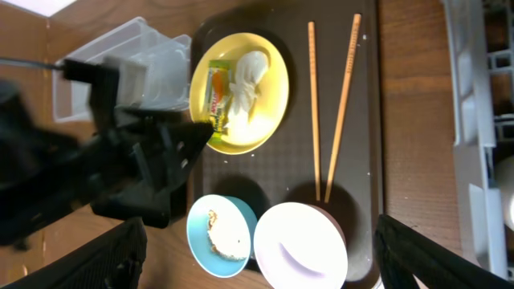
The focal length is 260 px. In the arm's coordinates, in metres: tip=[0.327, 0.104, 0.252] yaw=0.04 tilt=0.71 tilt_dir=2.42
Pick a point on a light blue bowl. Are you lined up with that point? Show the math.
Light blue bowl: pixel (223, 268)
Spot straight below the gripper: (369, 180)
Gap right in the picture: about -0.205 m
Gap up in the picture: about -0.145 m
Picture right, in the arm's axes = (cos(yaw), sin(yaw)) = (cos(0.04), sin(0.04)) = (0.999, 0.040)
Picture up, in the arm's axes = (-sin(yaw), cos(yaw)) = (-0.040, 0.999)
Move = gap right * picture right + gap up * picture up = -0.205 * (0.999, 0.040) + (-0.145) * (-0.040, 0.999) = (-0.199, -0.153) m
Goal = tip + move = (0.327, 0.104) + (-0.199, -0.153) = (0.128, -0.049) m
Length of the move = sqrt((-0.199)^2 + (-0.153)^2) = 0.251 m
Lined up (within 0.02 m)? 0.251 >= 0.02, so no
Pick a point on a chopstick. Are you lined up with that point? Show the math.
Chopstick: pixel (352, 46)
Spot straight below the gripper: (369, 180)
Gap right in the picture: about -0.016 m
Gap up in the picture: about 0.164 m
Picture right, in the arm's axes = (cos(yaw), sin(yaw)) = (cos(0.04), sin(0.04)) = (0.999, 0.040)
Picture up, in the arm's axes = (-sin(yaw), cos(yaw)) = (-0.040, 0.999)
Move = gap right * picture right + gap up * picture up = -0.016 * (0.999, 0.040) + 0.164 * (-0.040, 0.999) = (-0.023, 0.163) m
Goal = tip + move = (0.327, 0.104) + (-0.023, 0.163) = (0.304, 0.267) m
Length of the move = sqrt((-0.023)^2 + 0.163^2) = 0.165 m
Lined up (within 0.02 m)? 0.165 >= 0.02, so no
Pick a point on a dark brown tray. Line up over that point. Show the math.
Dark brown tray: pixel (265, 176)
Spot straight below the gripper: (369, 180)
Gap right in the picture: about -0.144 m
Gap up in the picture: about -0.002 m
Picture right, in the arm's axes = (cos(yaw), sin(yaw)) = (cos(0.04), sin(0.04)) = (0.999, 0.040)
Picture up, in the arm's axes = (-sin(yaw), cos(yaw)) = (-0.040, 0.999)
Move = gap right * picture right + gap up * picture up = -0.144 * (0.999, 0.040) + (-0.002) * (-0.040, 0.999) = (-0.144, -0.008) m
Goal = tip + move = (0.327, 0.104) + (-0.144, -0.008) = (0.183, 0.096) m
Length of the move = sqrt((-0.144)^2 + (-0.008)^2) = 0.144 m
Lined up before the move (within 0.02 m)? 0.144 >= 0.02, so no
